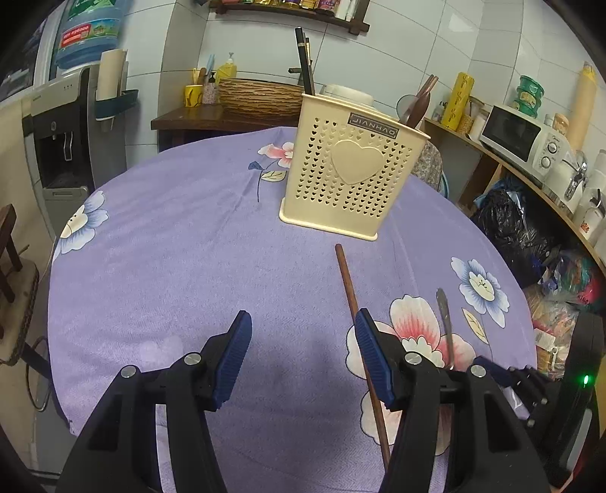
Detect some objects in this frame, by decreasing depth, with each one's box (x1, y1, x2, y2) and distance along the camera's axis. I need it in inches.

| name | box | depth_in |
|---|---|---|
| yellow cylindrical container | [441, 72, 474, 130] | 29.7 |
| yellow cup | [184, 85, 203, 107] | 29.6 |
| brown wicker basket | [219, 78, 303, 118] | 24.9 |
| cream plastic basket | [280, 95, 430, 240] | 8.9 |
| brown wooden chopstick | [335, 244, 390, 471] | 5.4 |

